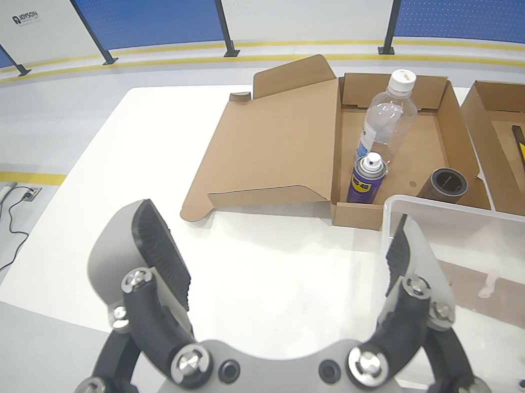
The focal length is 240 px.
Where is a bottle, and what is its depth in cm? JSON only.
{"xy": [386, 119], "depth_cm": 31.4}
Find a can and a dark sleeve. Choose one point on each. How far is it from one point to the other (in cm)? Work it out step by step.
Can: pixel (366, 178), depth ≈ 32.1 cm
Dark sleeve: pixel (446, 183), depth ≈ 34.6 cm
Difference across the image ≈ 13.0 cm
Depth difference = 34.6 - 32.1 = 2.5 cm
Total distance = √(difference across the image² + depth difference²) = √(13.0² + 2.5²) = 13.2 cm
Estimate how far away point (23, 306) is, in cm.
38.0
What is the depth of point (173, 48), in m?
2.42
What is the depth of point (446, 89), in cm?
45.7
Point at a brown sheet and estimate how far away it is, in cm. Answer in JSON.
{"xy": [504, 298], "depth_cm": 30.7}
